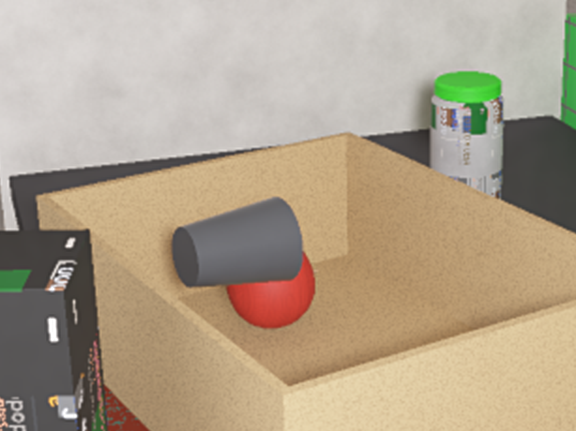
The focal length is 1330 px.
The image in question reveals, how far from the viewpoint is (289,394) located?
0.752 m

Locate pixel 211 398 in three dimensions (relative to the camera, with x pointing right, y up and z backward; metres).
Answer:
(-0.049, -0.116, -0.843)

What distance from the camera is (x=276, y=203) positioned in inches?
40.05

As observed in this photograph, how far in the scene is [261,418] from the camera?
2.567 ft

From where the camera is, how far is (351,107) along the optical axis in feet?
5.190

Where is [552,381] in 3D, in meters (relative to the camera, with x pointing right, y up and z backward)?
(0.171, -0.108, -0.860)

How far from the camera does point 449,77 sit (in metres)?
1.270

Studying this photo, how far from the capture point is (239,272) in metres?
0.994

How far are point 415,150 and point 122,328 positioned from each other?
2.154 feet

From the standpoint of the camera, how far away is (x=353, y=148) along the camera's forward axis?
47.14 inches

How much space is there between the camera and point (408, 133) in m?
1.601

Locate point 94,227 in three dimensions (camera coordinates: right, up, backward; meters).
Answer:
(-0.160, -0.010, -1.102)

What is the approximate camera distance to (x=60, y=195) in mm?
1078
